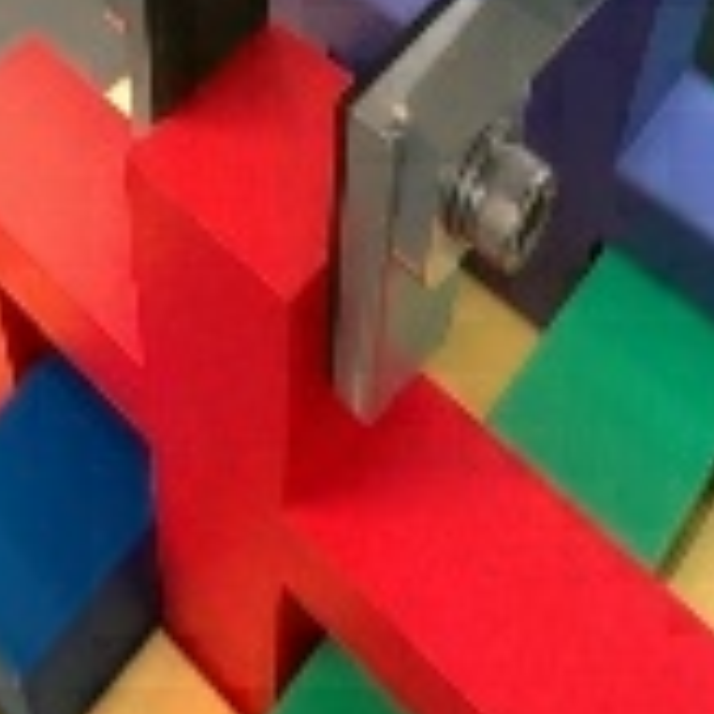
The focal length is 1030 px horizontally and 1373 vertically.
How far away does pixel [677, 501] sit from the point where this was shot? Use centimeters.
About 19.5 centimeters

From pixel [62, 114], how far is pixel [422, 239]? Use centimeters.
About 9.9 centimeters

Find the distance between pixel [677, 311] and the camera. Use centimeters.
About 21.7 centimeters

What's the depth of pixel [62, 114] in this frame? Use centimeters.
About 19.3 centimeters

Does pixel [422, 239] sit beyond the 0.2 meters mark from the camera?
No

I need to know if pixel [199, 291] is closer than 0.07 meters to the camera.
No

